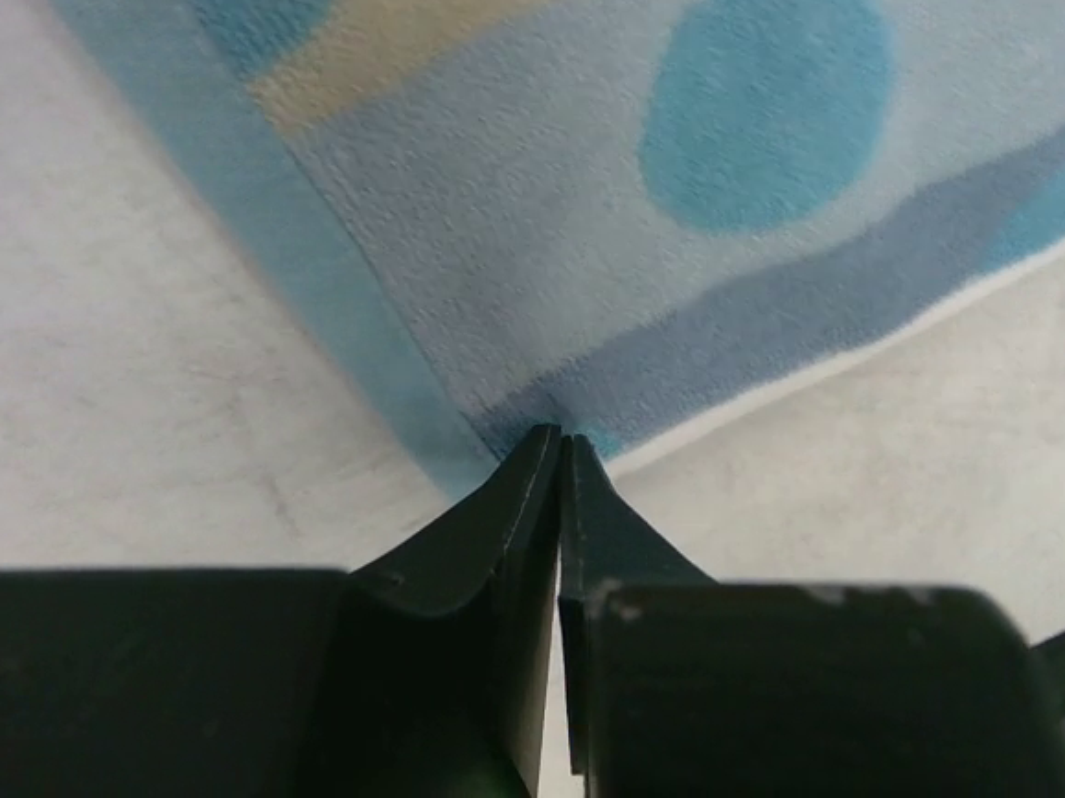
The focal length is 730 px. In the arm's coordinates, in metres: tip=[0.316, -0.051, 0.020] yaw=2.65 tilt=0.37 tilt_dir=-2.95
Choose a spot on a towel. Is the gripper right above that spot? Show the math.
Towel: pixel (611, 177)
Going straight down, the gripper lands at: (553, 427)
Error right in the picture ≈ 0.012 m
Error up in the picture ≈ 0.055 m
Picture right, in the arm's axes = (cos(yaw), sin(yaw)) = (cos(2.65), sin(2.65)) = (-0.882, 0.472)
Picture up, in the arm's axes = (-sin(yaw), cos(yaw)) = (-0.472, -0.882)
Move = error right · picture right + error up · picture up = 0.012 · (-0.882, 0.472) + 0.055 · (-0.472, -0.882) = (-0.037, -0.043) m
Target = tip + move = (0.316, -0.051) + (-0.037, -0.043) = (0.279, -0.094) m
Length of the move = √((-0.037)² + (-0.043)²) = 0.057 m
Lined up (within 0.02 m)? 0.057 ≥ 0.02, so no
